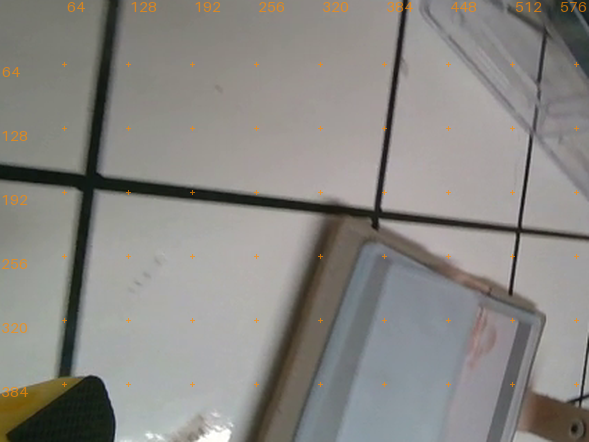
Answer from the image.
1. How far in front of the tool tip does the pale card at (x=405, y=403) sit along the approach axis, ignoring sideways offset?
~8.3 centimetres
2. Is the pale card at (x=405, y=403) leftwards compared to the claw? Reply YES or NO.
NO
